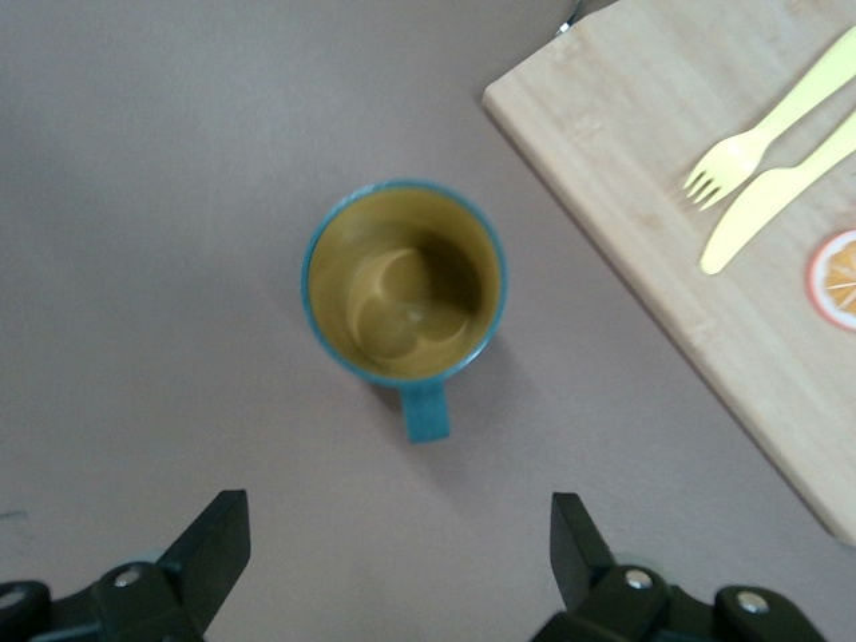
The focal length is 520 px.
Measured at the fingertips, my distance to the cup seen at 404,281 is 16.3 centimetres.
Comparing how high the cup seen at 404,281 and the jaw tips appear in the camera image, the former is higher.
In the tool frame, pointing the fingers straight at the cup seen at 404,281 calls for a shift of 0.6 centimetres to the left and 7.6 centimetres up.
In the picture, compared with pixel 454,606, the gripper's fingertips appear higher.
